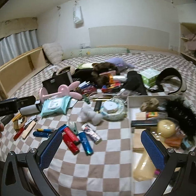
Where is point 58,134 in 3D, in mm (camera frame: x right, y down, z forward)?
(-47, 42, 96)

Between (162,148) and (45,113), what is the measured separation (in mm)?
418

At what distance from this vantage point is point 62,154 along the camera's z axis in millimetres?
223

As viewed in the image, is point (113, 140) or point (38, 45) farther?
point (38, 45)

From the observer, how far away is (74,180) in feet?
0.518

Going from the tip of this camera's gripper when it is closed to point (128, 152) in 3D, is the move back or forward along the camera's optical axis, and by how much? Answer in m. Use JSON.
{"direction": "forward", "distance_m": 0.079}

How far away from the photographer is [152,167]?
0.427 ft

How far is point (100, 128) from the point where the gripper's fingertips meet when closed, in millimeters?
170

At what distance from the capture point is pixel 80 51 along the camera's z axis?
113.9 centimetres

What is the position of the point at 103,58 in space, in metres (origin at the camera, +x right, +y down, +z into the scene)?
(0.055, -0.441, 0.968)

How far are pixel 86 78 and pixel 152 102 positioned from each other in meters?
0.349

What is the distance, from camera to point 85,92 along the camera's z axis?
0.444m

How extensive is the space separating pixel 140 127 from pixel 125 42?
1205 mm

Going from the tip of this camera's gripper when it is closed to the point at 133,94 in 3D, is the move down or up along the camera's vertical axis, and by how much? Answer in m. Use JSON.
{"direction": "up", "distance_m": 0.059}

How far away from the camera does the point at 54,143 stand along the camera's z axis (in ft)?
0.277

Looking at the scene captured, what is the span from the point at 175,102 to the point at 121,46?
1.135 meters

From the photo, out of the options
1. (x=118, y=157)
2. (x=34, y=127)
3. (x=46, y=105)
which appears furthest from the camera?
(x=46, y=105)

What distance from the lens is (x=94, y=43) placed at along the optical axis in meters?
1.135

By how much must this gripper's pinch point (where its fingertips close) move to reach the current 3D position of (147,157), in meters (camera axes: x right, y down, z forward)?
(0.101, 0.083, 0.027)

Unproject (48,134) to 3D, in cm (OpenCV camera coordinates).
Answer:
(-18.2, 12.9, 28.9)

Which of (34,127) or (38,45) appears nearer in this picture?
(34,127)

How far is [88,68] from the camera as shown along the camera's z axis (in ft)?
1.569

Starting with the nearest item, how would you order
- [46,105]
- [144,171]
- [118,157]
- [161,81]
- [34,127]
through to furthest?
[144,171] → [118,157] → [34,127] → [46,105] → [161,81]

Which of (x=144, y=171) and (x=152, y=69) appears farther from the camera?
(x=152, y=69)

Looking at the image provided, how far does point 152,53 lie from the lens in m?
0.954

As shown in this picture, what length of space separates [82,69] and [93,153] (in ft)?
1.334

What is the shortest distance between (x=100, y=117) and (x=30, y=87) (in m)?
0.692
